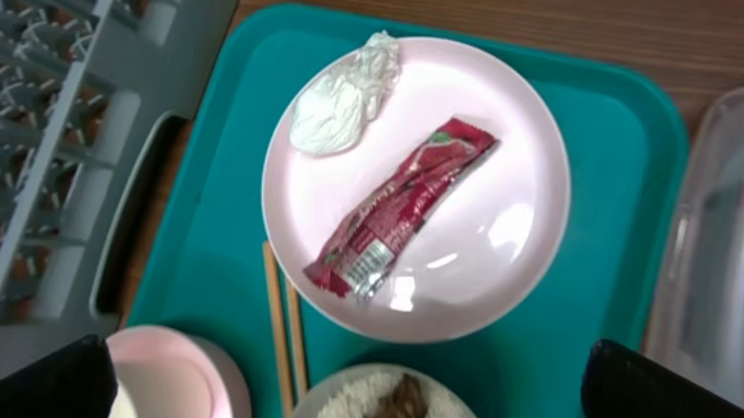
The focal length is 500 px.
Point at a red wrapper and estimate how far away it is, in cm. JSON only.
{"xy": [399, 210], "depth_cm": 29.6}
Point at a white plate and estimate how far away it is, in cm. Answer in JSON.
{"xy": [502, 239], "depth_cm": 28.7}
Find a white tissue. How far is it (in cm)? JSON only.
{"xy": [344, 101], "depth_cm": 30.0}
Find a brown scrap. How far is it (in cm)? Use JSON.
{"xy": [393, 406], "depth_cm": 26.9}
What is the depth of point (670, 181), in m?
0.27
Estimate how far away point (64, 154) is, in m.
0.29
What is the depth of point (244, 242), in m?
0.34
